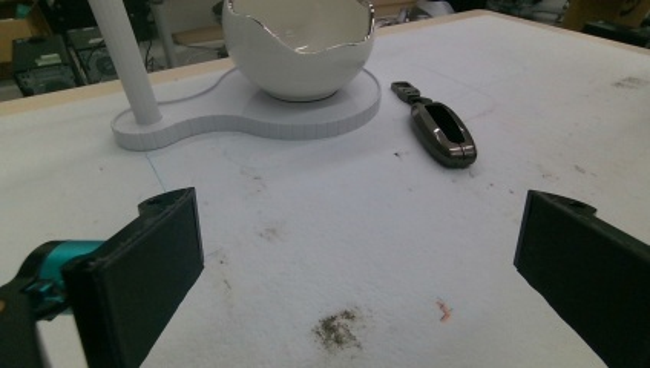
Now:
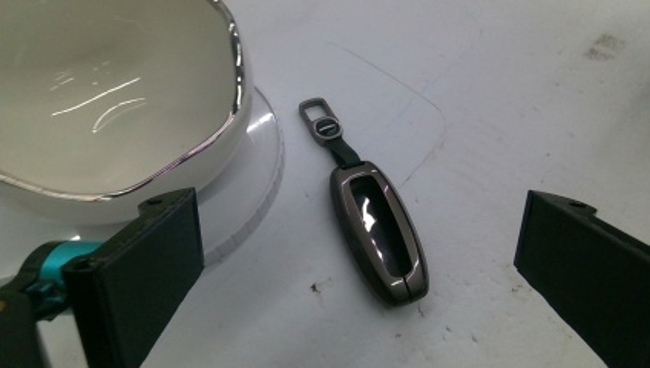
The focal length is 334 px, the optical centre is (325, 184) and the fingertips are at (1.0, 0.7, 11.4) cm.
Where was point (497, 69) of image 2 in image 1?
[537, 85]
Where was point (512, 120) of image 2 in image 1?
[547, 106]
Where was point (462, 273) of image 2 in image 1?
[503, 163]
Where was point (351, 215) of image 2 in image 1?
[424, 118]
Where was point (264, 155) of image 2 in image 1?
[367, 95]
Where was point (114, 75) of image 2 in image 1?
[296, 41]
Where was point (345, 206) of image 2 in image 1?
[421, 115]
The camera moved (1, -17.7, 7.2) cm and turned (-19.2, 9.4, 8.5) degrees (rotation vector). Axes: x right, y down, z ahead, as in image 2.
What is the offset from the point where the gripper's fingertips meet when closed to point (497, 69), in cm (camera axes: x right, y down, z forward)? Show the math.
Same point in image 1: (537, 85)
Lens distortion: small
With the camera's turn undone = (537, 85) rotated by (19.2, -9.4, -8.5) degrees = (471, -71)
Parallax in y = -71 − 69 = -140 px
Pixels from centre = -71 − 184 = -255 px
Depth = (focal length × move down − pixels from centre × move ahead) ÷ parallax = (334 × (-17.7) − (-255) × 7.2) ÷ (-140) = (-5911.8 − (-1836)) ÷ (-140) = -4075.8 ÷ (-140) = 29.1 cm
Right of the camera = (x − centre x) × depth ÷ focal length = (497 − 325) × 29.1 ÷ 334 = 15.0 cm
Down from the camera = (y − centre y) × depth ÷ focal length = (69 − 184) × 29.1 ÷ 334 = -10.0 cm
Offset = (right, down, depth) − fingertips = (15.0, -10.0, 29.1) − (1.0, 0.7, 11.4) = (14.0, -10.7, 17.7) cm
If I closed now, would that point be between the fingertips? no
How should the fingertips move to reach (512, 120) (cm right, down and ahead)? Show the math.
Same point in image 1: (547, 106)
Lens distortion: small
With the camera's turn undone = (547, 106) rotated by (19.2, -9.4, -8.5) degrees = (480, -45)
Parallax in y = -45 − 120 = -165 px
Pixels from centre = -45 − 184 = -229 px
Depth = (focal length × move down − pixels from centre × move ahead) ÷ parallax = (334 × (-17.7) − (-229) × 7.2) ÷ (-165) = (-5911.8 − (-1648.8)) ÷ (-165) = -4263 ÷ (-165) = 25.8 cm
Right of the camera ≈ 14.6 cm
Down from the camera ≈ -5.0 cm
Offset = (right, down, depth) − fingertips = (14.6, -5.0, 25.8) − (1.0, 0.7, 11.4) = (13.6, -5.7, 14.4) cm
If I closed now, would that point be between the fingertips? no
